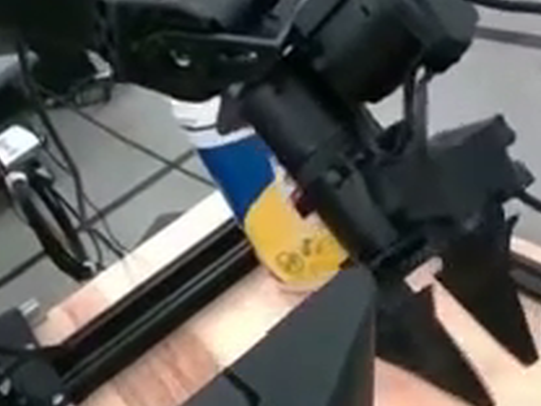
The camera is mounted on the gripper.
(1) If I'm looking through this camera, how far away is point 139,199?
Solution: 3.22 metres.
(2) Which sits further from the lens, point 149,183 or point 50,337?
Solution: Point 149,183.
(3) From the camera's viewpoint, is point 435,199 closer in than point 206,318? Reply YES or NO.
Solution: YES.
